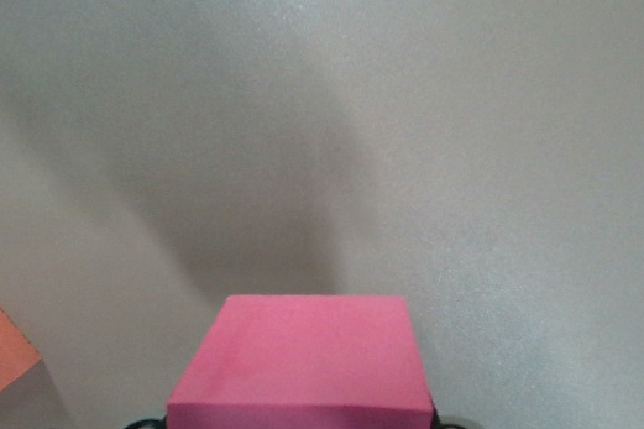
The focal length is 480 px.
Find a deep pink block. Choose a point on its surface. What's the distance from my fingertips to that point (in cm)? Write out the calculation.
Where the fingertips would meet: pixel (311, 404), depth: about 16.4 cm
Deep pink block: pixel (300, 409), depth: about 11.1 cm
Forward = object depth - fingertip depth = 11.1 - 16.4 = -5.3 cm
Right of the fingertips: about 0.1 cm
Down from the fingertips: about -1.9 cm
Distance = sqrt(forward^2 + right^2 + down^2) = sqrt((-5.3)^2 + 0.1^2 + (-1.9)^2) = 5.6 cm
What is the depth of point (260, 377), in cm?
12.2
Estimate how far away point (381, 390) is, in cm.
11.7
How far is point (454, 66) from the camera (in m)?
0.211
